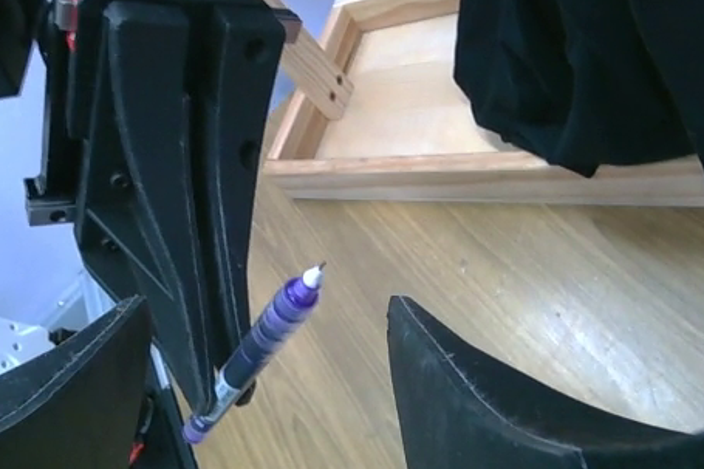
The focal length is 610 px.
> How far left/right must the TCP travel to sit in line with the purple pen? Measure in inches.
0.3 inches right.
